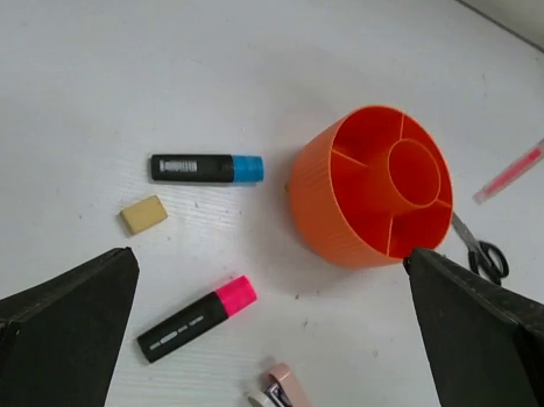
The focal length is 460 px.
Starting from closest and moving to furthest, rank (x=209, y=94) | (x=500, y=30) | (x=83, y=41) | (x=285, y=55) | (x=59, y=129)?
(x=59, y=129) → (x=83, y=41) → (x=209, y=94) → (x=285, y=55) → (x=500, y=30)

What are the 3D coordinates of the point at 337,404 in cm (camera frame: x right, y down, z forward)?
(6.3, 19.2, 43.0)

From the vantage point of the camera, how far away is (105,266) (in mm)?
127

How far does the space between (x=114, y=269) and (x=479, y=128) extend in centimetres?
63.0

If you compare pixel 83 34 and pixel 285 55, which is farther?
pixel 285 55

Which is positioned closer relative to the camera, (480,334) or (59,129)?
(480,334)

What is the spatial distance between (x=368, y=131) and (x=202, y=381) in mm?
278

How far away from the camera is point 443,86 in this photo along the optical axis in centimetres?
63.0

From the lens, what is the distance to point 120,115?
40.4 cm

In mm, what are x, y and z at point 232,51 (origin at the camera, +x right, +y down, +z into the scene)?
(-41, -158, 477)

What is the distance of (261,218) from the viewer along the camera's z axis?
443 millimetres

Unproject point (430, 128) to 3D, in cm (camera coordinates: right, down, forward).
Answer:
(20.9, -9.9, 59.3)

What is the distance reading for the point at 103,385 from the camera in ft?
0.411

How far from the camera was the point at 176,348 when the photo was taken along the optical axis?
36.7 centimetres

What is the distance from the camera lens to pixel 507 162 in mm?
657

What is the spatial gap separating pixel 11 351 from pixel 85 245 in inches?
11.67

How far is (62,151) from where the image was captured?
375mm

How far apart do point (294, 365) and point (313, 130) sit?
245mm

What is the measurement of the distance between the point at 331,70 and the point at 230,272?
274 millimetres

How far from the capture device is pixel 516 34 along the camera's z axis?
785mm

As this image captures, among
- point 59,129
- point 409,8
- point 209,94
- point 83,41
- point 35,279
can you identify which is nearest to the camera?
point 35,279

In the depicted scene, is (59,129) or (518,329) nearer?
(518,329)

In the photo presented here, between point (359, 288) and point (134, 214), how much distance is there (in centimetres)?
24.1
